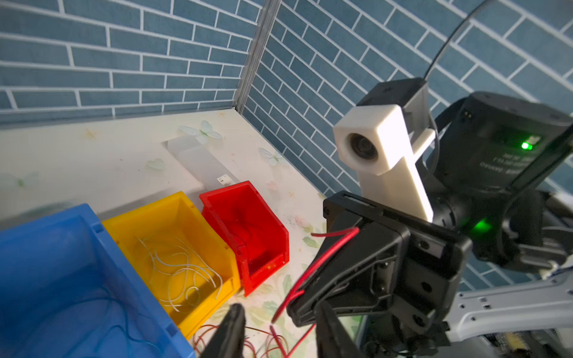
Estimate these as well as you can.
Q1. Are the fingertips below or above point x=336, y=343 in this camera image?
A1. above

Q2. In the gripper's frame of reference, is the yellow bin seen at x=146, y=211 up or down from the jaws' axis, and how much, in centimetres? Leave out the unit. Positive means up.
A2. -7.0

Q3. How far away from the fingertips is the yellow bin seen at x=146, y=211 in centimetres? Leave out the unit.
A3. 28.2

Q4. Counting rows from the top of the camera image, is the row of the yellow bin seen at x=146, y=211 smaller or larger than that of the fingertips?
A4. smaller

